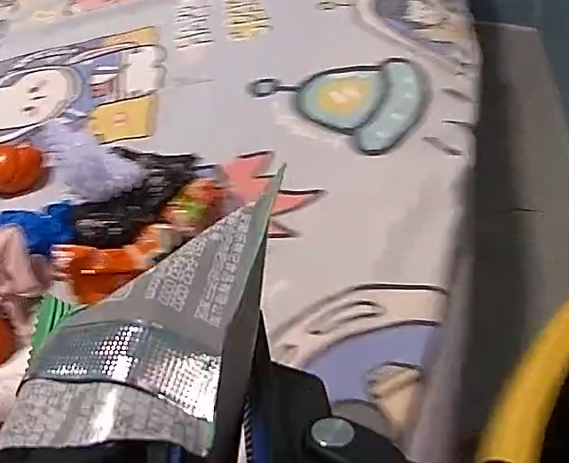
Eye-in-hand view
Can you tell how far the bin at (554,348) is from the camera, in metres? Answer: 0.231 metres
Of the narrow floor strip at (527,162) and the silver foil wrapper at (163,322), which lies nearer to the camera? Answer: the silver foil wrapper
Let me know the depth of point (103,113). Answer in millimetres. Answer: 523 millimetres
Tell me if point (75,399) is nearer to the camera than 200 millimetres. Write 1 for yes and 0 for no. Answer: 1
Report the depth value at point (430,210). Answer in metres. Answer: 0.397 metres
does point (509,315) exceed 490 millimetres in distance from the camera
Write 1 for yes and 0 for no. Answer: 1
